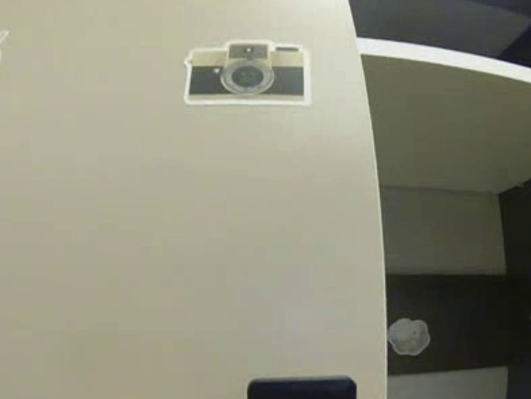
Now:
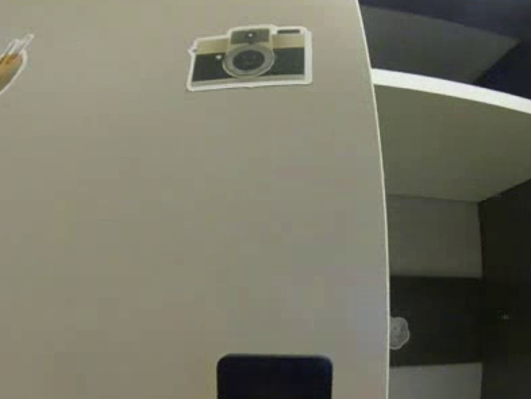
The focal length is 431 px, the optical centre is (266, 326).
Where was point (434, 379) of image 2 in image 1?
[455, 385]
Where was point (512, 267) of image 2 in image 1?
out of view
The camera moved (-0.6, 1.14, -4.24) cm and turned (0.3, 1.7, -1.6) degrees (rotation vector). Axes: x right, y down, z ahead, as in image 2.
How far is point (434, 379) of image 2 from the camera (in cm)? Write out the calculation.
Match in image 1: (455, 385)
Lens distortion: too large to triangulate
Depth by eye ≈ 50.4 cm
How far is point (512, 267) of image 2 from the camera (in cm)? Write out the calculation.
Match in image 1: out of view, so can't triangulate
Depth by eye ≈ 43.0 cm
